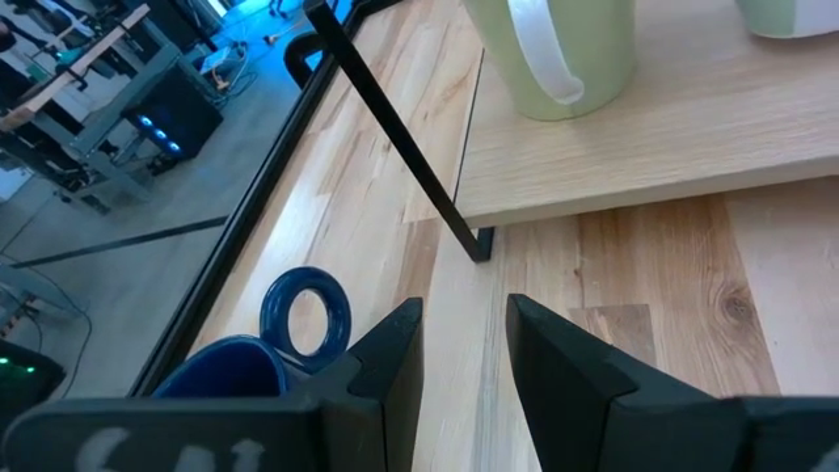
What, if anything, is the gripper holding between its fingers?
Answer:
The gripper is not holding anything.
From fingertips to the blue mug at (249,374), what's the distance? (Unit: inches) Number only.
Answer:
6.1
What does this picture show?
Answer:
A black gripper is over a wooden tabletop with a blue mug near it and pale green mugs on a raised shelf, with a workshop-like room in the background.
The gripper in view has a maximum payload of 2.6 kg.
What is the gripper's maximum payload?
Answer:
2.6 kg
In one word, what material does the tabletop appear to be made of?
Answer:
Wood
